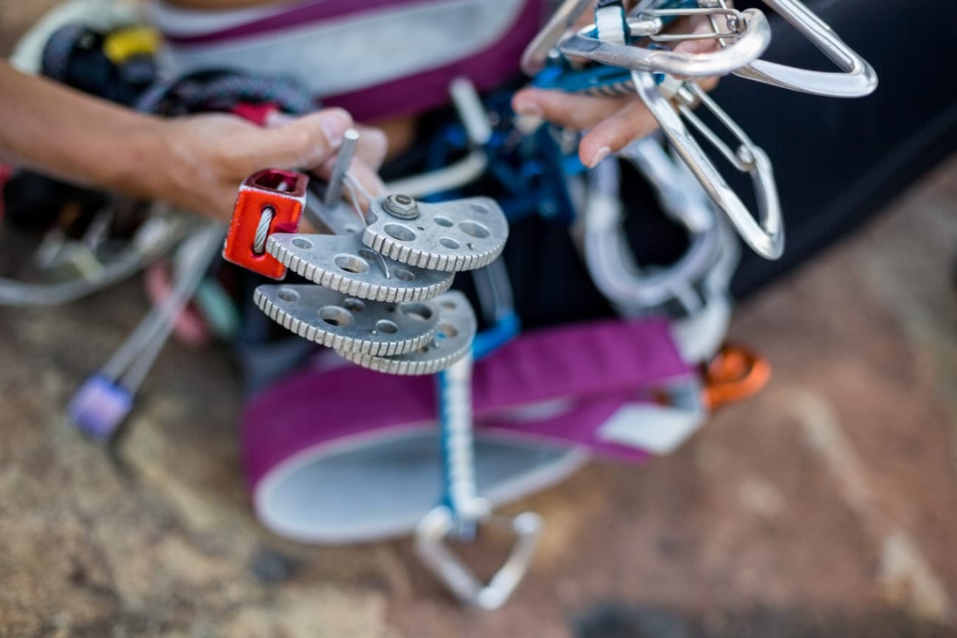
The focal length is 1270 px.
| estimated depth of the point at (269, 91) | 68 centimeters. |
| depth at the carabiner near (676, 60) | 50 centimeters. |
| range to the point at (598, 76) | 59 centimeters. |
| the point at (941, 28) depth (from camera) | 72 centimeters. |
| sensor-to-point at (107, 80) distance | 73 centimeters. |
